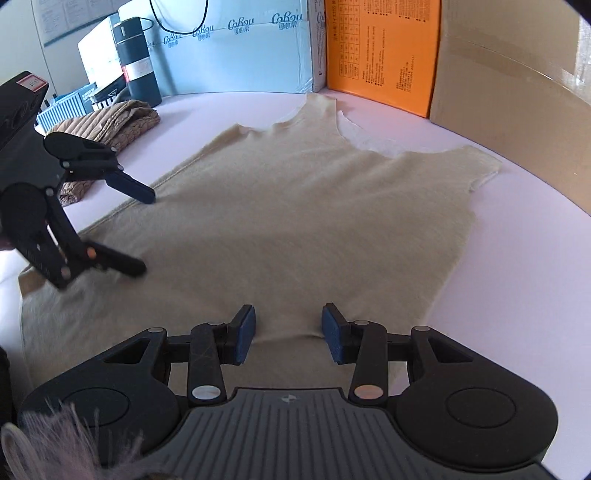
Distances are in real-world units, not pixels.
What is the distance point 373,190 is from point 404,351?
0.590 ft

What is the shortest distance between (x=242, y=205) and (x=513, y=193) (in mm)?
304

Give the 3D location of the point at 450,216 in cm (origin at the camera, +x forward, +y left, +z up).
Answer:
(21.1, -14.4, 2.5)

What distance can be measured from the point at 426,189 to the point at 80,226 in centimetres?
38.1

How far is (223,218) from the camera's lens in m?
0.233

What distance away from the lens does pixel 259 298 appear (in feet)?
0.585

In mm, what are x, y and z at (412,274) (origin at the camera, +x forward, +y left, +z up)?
(178, -88, -20)

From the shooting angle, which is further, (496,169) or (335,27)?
(335,27)

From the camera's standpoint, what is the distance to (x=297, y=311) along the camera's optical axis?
0.170 meters

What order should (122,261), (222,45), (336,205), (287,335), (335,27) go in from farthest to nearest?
1. (222,45)
2. (335,27)
3. (336,205)
4. (122,261)
5. (287,335)

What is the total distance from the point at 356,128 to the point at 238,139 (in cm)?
15.7

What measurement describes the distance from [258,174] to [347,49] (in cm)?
30.6

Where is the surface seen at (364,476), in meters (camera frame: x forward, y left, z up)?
(0.033, -0.013, -0.039)

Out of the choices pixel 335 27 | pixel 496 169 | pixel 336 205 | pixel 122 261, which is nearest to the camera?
pixel 122 261

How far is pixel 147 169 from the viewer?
318 millimetres

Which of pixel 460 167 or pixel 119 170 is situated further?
pixel 460 167

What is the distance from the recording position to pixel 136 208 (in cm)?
25.8

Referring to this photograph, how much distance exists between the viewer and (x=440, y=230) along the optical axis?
7.80 inches

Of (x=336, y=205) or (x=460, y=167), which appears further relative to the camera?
(x=460, y=167)

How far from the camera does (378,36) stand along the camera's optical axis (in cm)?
31.8

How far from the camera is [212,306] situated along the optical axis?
177 mm

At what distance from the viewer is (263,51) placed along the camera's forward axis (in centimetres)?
39.9

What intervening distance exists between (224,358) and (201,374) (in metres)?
0.029
